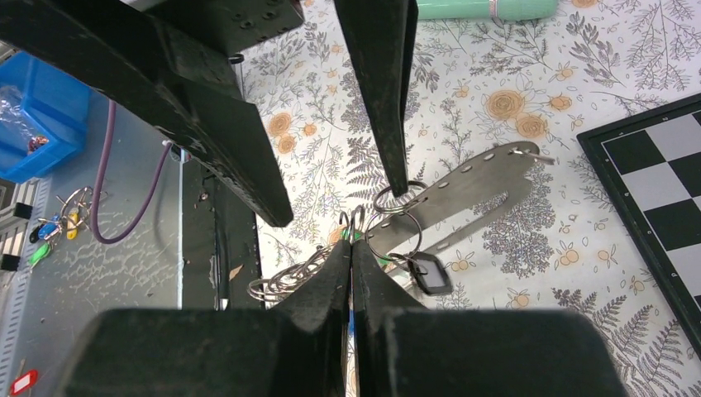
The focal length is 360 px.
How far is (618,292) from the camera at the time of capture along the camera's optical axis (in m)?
0.298

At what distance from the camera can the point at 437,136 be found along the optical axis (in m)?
0.418

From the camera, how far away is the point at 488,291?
1.108 ft

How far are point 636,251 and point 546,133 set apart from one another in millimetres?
138

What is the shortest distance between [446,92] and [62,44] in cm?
40.2

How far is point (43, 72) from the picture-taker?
680 mm

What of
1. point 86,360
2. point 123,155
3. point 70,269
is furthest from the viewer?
point 123,155

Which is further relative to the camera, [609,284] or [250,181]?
[609,284]

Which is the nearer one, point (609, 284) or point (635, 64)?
point (609, 284)

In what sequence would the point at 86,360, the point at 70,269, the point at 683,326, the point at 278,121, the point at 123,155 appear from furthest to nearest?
the point at 123,155
the point at 70,269
the point at 278,121
the point at 683,326
the point at 86,360

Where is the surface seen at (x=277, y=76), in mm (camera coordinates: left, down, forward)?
(121, -199, 564)

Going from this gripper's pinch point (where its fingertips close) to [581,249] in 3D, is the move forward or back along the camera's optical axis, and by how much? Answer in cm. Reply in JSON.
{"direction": "forward", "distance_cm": 17.1}

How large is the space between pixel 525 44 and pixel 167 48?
1.394ft

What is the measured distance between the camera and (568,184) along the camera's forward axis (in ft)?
1.129

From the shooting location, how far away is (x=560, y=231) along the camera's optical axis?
0.332 m

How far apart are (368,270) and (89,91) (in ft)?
3.041

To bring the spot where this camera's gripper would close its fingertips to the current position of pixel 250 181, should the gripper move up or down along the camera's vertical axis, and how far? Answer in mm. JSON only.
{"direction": "up", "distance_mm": 26}

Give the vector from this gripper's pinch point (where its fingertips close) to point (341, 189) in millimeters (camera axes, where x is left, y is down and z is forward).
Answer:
(14, -34, 291)

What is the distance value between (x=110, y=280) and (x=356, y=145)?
0.428 m

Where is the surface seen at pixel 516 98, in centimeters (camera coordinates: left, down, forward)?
(-18.1, -11.7, 39.7)

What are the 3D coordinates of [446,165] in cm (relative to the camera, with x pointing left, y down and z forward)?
(-10.4, -4.2, 40.0)

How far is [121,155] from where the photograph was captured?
645 millimetres

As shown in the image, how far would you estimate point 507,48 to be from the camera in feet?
1.391

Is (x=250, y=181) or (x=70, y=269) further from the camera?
(x=70, y=269)

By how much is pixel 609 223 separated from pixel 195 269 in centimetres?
47.7

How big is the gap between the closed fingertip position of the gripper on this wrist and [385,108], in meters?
0.061

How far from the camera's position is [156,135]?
2.052 ft
